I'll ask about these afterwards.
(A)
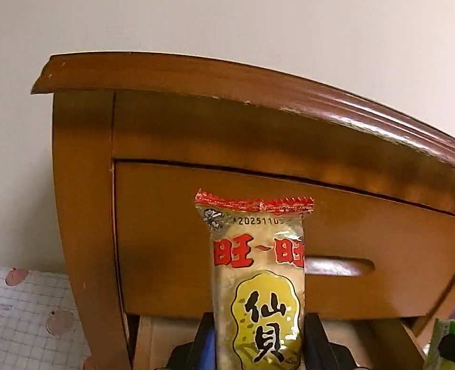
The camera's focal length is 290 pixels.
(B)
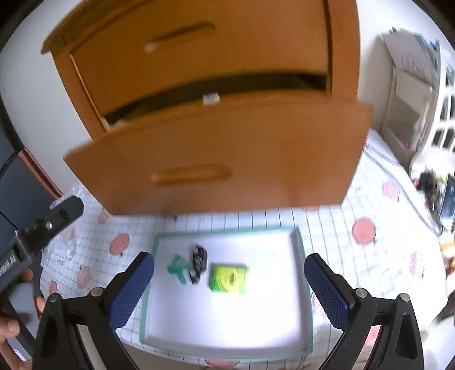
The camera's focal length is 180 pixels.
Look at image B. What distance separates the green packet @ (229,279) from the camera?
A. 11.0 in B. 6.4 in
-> A
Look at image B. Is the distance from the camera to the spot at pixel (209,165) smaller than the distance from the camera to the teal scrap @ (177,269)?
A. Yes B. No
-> A
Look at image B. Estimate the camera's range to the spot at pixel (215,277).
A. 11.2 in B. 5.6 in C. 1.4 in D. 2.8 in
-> A
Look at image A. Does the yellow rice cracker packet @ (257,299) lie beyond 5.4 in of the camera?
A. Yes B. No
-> B
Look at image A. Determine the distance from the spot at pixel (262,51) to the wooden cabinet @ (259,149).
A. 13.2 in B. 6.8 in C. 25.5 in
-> A
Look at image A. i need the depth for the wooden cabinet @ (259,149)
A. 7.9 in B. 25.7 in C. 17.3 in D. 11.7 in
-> A
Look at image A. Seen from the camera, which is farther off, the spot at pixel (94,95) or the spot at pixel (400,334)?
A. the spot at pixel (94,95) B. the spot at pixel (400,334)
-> B
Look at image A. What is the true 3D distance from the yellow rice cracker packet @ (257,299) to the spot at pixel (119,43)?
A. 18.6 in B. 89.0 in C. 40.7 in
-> A
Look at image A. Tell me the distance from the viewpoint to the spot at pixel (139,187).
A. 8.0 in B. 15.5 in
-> A
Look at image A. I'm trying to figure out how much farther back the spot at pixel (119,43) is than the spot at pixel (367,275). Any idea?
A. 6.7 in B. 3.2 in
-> A
